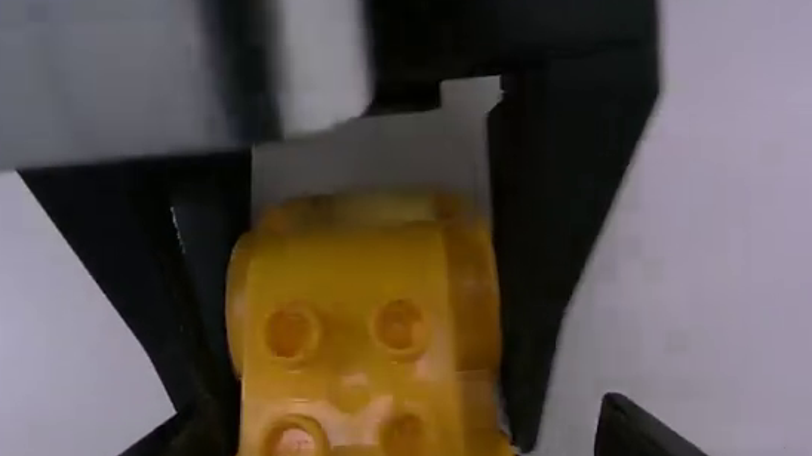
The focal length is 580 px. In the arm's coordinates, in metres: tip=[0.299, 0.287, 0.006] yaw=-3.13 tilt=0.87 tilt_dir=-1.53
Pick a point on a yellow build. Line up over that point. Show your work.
Yellow build: at (359, 375)
Where the gripper would land: (410, 431)
Gap right in the image ≈ -0.008 m
Gap up in the image ≈ 0.008 m
Image right, in the arm's axes = (cos(yaw), sin(yaw)) = (cos(-3.13), sin(-3.13)) = (-1.000, -0.012)
Image up, in the arm's axes = (-sin(yaw), cos(yaw)) = (0.012, -1.000)
Move = gap right * image right + gap up * image up = -0.008 * (-1.000, -0.012) + 0.008 * (0.012, -1.000) = (0.008, -0.008) m
Target = tip + move = (0.299, 0.287) + (0.008, -0.008) = (0.307, 0.279) m
Distance to move = sqrt(0.008^2 + (-0.008)^2) = 0.011 m
Lined up already (within 0.02 m)? 0.011 < 0.02, so yes
